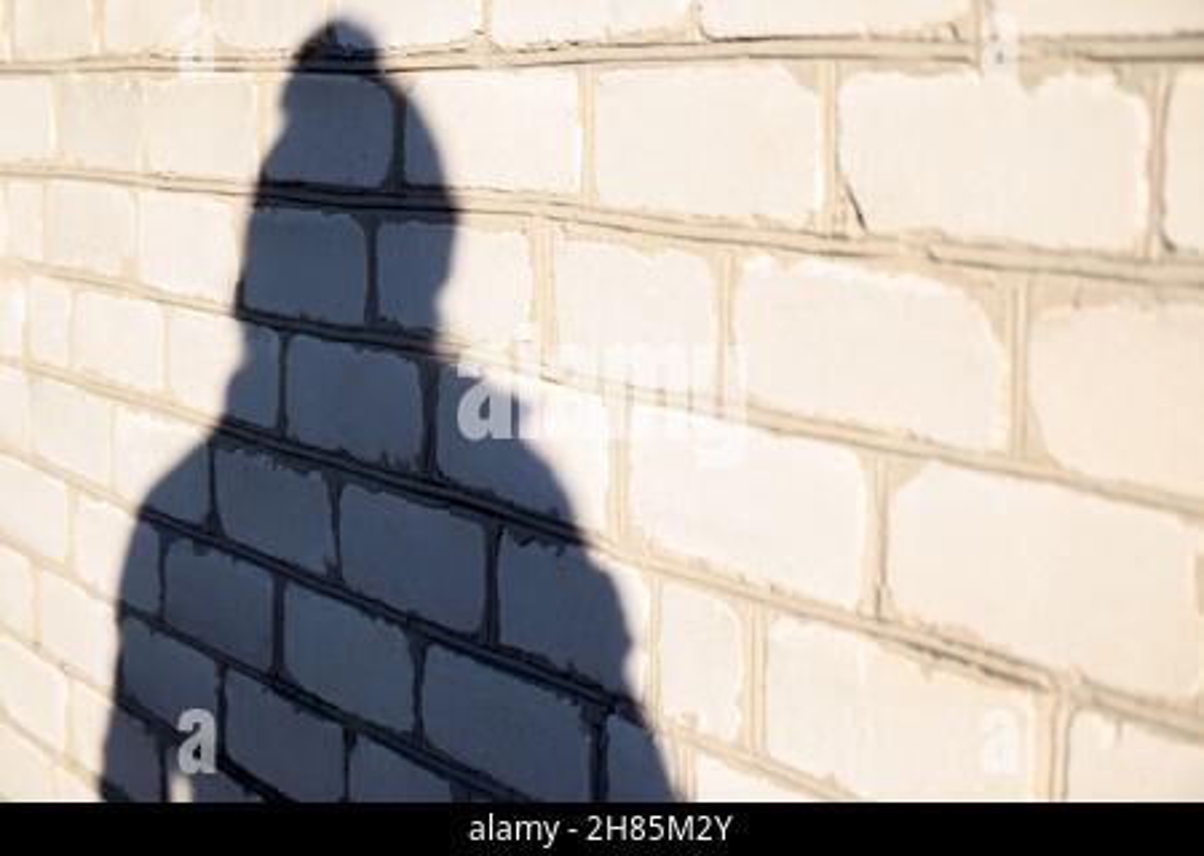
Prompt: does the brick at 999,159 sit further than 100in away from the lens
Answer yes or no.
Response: No

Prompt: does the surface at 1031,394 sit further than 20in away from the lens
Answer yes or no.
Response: Yes

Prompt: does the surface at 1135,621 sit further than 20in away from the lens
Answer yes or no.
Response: Yes

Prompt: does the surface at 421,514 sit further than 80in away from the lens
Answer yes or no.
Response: No

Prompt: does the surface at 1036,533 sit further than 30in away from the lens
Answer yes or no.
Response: Yes

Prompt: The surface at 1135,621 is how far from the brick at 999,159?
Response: 9.6in

